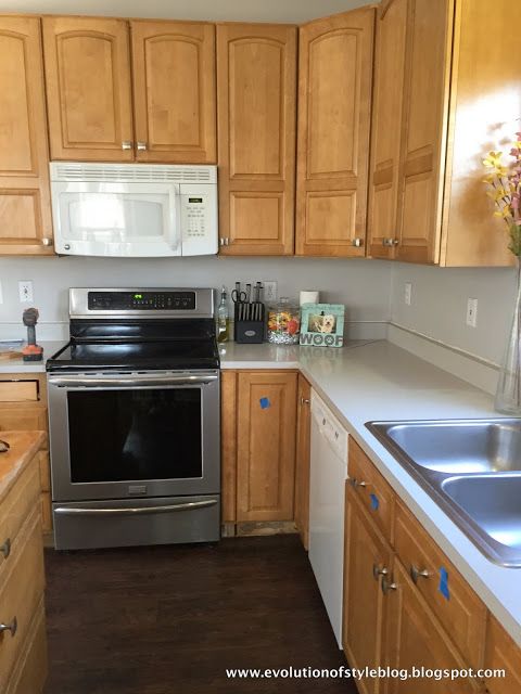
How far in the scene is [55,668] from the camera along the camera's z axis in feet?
6.48

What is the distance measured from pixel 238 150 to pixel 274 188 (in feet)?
0.78

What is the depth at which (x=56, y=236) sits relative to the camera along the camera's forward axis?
2.67 metres

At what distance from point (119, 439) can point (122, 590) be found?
24.5 inches

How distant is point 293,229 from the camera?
2822mm

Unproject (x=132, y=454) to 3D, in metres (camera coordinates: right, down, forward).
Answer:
(-0.57, 0.48, 2.64)

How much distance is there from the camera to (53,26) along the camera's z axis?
8.35 ft

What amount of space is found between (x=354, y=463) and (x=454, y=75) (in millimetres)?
1148

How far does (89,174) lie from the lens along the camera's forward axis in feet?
8.64

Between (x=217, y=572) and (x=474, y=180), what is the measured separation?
1.86 meters

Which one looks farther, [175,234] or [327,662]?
[175,234]

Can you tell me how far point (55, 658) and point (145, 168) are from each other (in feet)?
6.54

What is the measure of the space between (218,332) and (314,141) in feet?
3.46

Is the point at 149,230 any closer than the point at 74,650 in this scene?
No

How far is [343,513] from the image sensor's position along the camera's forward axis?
1872mm

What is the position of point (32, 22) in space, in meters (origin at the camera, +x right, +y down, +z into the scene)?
(-0.98, -1.40, 2.53)

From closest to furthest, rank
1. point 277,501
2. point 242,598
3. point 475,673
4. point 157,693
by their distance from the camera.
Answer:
point 475,673 → point 157,693 → point 242,598 → point 277,501

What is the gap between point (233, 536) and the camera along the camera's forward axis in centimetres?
285

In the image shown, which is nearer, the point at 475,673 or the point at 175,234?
the point at 475,673

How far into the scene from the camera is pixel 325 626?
2.18 meters

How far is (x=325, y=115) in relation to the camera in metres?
2.65

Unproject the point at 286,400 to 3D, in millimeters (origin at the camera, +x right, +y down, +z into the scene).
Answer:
(117, 245, 2691)

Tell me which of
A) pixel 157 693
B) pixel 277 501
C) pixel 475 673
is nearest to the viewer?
pixel 475 673
